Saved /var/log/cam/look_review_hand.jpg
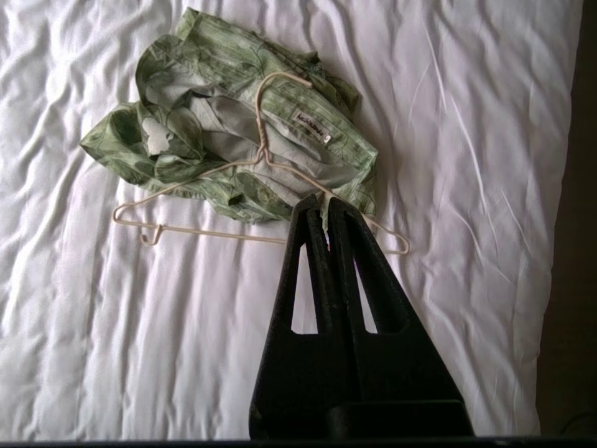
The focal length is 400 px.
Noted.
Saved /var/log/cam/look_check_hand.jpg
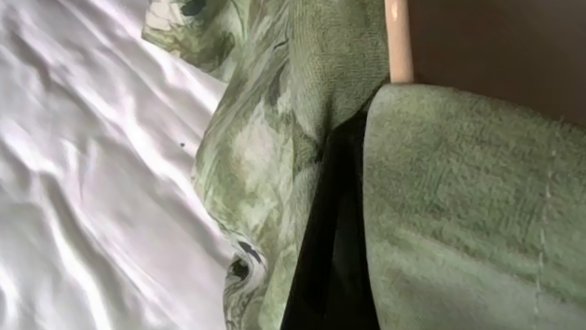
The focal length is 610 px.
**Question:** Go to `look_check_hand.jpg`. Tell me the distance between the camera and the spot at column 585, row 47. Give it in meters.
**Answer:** 0.491m

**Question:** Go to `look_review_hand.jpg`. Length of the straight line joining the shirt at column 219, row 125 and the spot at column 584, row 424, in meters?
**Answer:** 1.314m

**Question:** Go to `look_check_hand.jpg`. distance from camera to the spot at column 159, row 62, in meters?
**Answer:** 0.484m

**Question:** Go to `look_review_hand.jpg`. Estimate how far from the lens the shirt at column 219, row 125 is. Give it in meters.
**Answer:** 0.488m

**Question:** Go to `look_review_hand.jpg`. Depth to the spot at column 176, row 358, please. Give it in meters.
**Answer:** 0.543m

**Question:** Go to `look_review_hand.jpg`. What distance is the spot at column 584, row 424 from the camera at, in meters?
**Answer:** 1.131m

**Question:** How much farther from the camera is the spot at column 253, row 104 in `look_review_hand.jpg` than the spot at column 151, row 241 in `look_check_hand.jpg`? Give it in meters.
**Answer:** 0.076m

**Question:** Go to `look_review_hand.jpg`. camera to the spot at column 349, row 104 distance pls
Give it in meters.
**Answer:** 0.545m

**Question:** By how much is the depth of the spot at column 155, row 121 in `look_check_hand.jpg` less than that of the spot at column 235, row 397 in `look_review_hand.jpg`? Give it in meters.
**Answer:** 0.078m

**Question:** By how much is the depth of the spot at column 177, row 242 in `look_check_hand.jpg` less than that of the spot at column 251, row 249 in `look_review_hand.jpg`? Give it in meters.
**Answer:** 0.123m

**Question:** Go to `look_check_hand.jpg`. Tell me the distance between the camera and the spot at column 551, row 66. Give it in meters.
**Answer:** 0.484m

